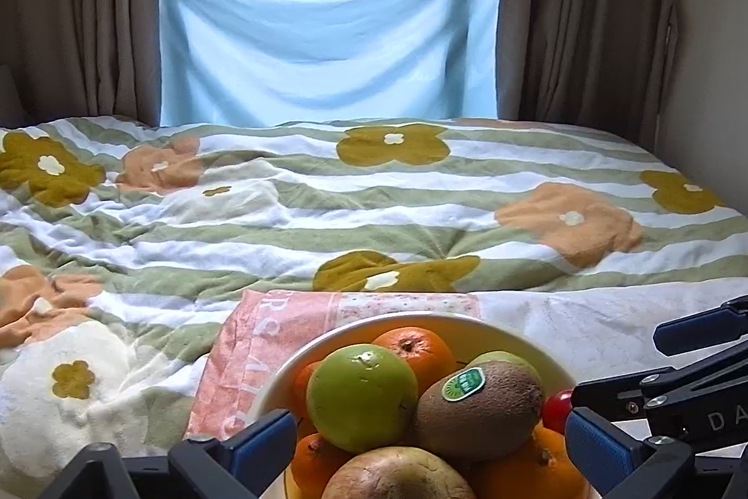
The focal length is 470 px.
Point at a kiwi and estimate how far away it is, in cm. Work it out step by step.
Position in the image: (479, 412)
Edge pixels: (411, 430), (542, 397)
Span in the image = √((542 - 411)² + (430 - 397)²) = 135 px
Physical span ≈ 6.1 cm
Distance from the camera = focal length · physical span / span in the image = 470 · 6.1 / 135 = 21.2 cm
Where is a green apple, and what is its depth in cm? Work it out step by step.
Position in the image: (361, 392)
Edge pixels: (311, 376), (411, 418)
Span in the image = √((411 - 311)² + (418 - 376)²) = 108 px
Physical span ≈ 5.1 cm
Distance from the camera = focal length · physical span / span in the image = 470 · 5.1 / 108 = 22.2 cm
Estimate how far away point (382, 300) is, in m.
0.37
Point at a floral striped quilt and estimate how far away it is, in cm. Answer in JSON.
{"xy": [101, 247], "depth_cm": 74.6}
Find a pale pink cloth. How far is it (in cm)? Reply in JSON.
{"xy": [269, 327], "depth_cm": 32.8}
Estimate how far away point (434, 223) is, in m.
0.82
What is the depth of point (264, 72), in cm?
130.5
